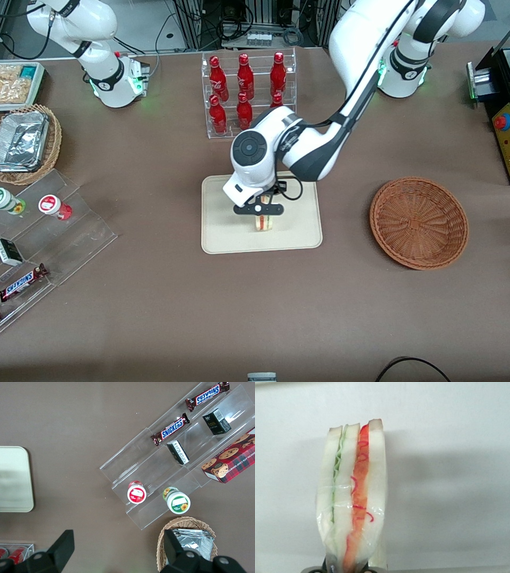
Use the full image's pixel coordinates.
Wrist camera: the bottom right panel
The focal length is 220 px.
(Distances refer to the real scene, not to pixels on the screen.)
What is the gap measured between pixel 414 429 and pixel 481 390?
0.078m

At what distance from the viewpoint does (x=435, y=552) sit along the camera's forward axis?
0.947 feet

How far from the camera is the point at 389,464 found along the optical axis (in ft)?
0.855

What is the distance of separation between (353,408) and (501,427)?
16.1 centimetres

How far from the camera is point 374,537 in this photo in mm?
127

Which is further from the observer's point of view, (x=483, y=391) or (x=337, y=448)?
(x=483, y=391)

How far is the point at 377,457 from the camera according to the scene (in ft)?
0.503

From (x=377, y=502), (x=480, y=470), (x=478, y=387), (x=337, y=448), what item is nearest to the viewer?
(x=377, y=502)

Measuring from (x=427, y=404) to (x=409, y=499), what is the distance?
0.358 feet

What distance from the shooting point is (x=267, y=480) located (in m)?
0.265

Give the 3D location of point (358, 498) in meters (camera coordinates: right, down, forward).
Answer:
(-0.014, 0.013, 0.134)

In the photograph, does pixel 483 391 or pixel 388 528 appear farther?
pixel 388 528

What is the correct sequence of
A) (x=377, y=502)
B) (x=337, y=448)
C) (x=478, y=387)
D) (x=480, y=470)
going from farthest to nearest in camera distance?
(x=480, y=470) → (x=478, y=387) → (x=337, y=448) → (x=377, y=502)

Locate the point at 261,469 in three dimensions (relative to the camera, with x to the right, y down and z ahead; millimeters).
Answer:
(-147, -10, 261)

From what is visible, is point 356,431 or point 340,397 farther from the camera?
point 340,397

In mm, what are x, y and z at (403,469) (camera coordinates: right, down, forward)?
(24, -9, 262)

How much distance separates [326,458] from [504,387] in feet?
0.663

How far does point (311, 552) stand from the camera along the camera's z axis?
28.9cm

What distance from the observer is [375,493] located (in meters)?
0.137

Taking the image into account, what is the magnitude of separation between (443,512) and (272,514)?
21.5 cm

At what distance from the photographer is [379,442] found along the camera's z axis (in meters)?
0.163

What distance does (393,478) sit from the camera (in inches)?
10.42

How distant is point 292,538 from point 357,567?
19.9 cm
